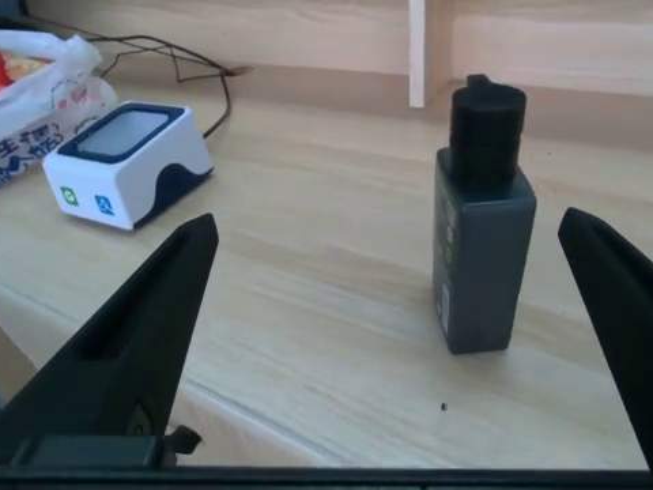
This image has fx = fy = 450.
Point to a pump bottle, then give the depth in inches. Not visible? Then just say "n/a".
x=482, y=223, 7.7 in
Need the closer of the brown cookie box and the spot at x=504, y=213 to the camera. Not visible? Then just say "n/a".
n/a
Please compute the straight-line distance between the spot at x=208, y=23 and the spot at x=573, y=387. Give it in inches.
29.4 in.
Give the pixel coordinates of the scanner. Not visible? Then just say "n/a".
x=129, y=161
